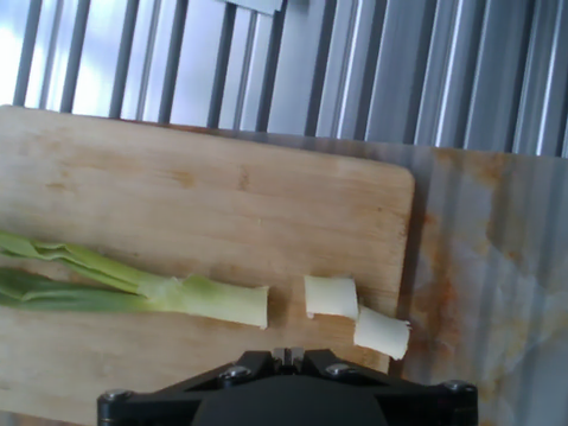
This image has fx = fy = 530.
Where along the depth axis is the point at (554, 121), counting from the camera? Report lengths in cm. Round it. 42 centimeters
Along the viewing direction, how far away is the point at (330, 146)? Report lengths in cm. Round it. 43 centimeters
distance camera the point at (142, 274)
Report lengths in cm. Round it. 41 centimeters
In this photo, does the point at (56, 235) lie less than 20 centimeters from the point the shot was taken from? nope
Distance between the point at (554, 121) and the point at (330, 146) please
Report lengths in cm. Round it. 18 centimeters
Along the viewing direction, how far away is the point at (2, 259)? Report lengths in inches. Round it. 16 inches
